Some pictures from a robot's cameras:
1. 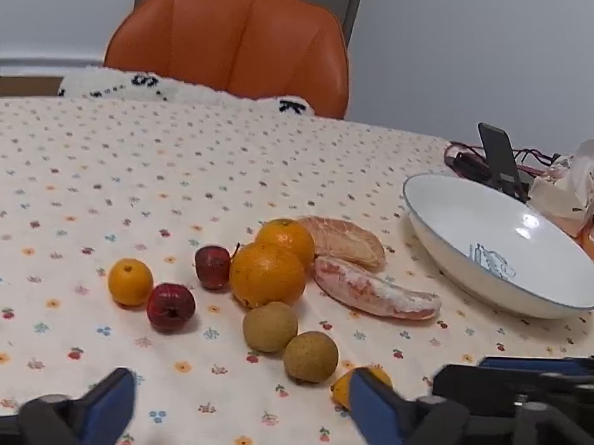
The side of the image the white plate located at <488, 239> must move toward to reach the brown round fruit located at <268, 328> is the left.
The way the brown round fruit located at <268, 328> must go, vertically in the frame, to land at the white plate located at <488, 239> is up.
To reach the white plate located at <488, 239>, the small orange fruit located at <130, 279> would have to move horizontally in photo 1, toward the right.
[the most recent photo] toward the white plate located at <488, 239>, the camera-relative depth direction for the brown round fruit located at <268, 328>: farther
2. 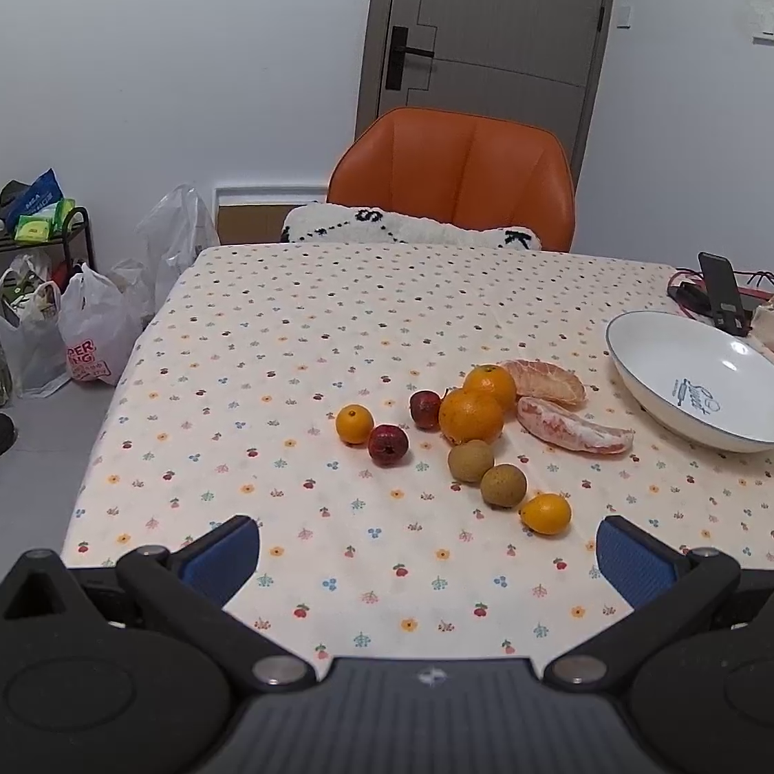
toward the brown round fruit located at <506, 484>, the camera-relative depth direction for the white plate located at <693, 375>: closer
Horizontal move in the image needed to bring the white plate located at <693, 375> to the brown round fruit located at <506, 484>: left.
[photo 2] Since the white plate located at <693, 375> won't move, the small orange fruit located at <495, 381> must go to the right in the image to meet it.
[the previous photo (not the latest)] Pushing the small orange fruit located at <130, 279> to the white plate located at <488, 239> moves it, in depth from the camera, farther
